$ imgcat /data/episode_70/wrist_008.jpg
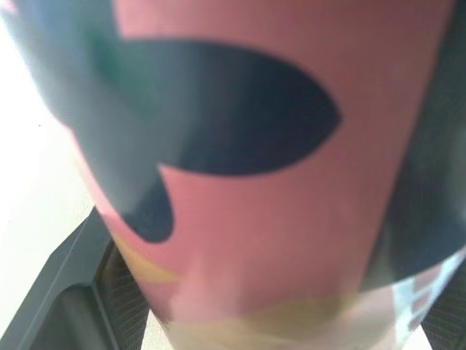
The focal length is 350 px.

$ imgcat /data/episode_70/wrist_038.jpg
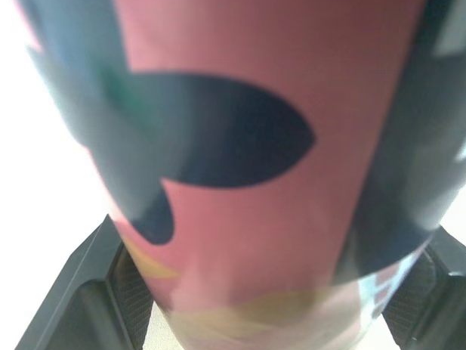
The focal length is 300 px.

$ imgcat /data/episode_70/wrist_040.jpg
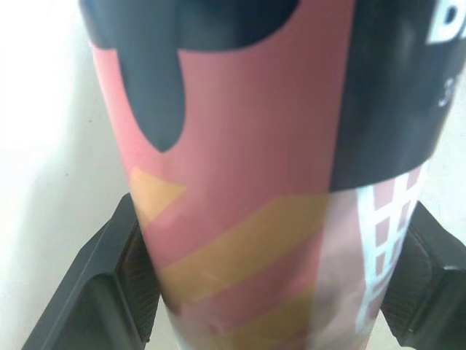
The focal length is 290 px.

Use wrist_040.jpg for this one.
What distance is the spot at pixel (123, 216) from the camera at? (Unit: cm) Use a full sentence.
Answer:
The spot at pixel (123, 216) sits 6.7 centimeters from the camera.
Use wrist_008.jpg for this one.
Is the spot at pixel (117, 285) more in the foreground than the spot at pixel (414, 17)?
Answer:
no
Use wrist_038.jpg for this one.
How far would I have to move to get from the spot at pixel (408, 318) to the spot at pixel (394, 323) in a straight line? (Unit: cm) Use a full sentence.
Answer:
The straight-line distance between the spot at pixel (408, 318) and the spot at pixel (394, 323) is 0.7 centimeters.
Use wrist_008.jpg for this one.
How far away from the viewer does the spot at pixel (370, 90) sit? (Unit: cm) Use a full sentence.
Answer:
The picture puts the spot at pixel (370, 90) at a depth of 3.8 centimeters.
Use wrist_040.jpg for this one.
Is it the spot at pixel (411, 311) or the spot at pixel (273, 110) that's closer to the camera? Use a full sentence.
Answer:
When the spot at pixel (411, 311) and the spot at pixel (273, 110) are compared by distance to the camera, the closer is the spot at pixel (273, 110).
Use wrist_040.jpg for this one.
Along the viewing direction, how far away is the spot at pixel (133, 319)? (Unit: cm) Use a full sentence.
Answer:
The camera sees the spot at pixel (133, 319) at a depth of 6.2 centimeters.
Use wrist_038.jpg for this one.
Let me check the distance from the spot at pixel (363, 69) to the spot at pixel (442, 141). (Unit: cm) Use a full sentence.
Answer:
A string stretched from the spot at pixel (363, 69) to the spot at pixel (442, 141) would measure 1.9 centimeters.
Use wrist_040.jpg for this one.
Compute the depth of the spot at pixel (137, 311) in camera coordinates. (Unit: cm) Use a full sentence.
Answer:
The z-distance from the camera to the spot at pixel (137, 311) is 6.3 centimeters.
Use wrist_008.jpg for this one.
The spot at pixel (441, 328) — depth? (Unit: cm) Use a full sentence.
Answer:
Relative to the camera, the spot at pixel (441, 328) sits at a depth of 6.7 centimeters.
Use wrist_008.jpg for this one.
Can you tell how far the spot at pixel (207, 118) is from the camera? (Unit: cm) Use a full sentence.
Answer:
The estimated depth of the spot at pixel (207, 118) from the camera is 4.2 centimeters.
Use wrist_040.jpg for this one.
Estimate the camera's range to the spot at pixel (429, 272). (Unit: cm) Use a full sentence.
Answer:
The spot at pixel (429, 272) is at a depth of 5.8 centimeters.
